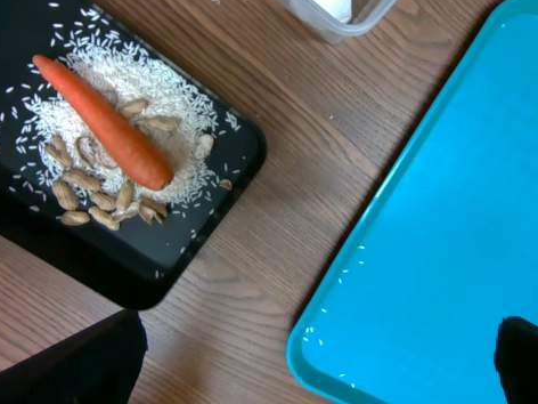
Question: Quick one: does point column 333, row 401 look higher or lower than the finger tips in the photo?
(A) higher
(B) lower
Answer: B

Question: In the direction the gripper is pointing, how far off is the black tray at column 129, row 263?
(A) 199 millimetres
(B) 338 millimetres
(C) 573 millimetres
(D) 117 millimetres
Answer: A

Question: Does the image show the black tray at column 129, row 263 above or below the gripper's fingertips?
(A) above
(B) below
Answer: A

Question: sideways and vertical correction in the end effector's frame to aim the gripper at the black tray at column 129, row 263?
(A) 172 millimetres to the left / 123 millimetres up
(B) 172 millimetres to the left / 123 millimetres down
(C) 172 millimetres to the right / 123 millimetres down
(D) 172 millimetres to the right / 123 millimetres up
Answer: B

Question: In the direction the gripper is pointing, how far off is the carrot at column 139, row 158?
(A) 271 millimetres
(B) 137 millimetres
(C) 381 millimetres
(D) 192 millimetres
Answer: D

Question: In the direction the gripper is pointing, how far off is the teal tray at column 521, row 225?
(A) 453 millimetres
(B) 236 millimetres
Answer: B

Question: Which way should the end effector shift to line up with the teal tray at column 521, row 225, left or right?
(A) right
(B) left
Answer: A

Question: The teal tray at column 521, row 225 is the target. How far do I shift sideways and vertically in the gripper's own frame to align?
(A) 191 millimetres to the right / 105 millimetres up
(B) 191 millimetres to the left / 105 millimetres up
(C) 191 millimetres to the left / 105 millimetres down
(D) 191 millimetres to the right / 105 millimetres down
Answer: D

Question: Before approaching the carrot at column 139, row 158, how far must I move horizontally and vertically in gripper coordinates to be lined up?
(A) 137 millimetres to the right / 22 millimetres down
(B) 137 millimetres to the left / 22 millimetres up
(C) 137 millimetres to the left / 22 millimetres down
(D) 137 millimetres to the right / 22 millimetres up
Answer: C

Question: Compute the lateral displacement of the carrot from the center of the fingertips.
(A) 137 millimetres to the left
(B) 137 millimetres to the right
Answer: A

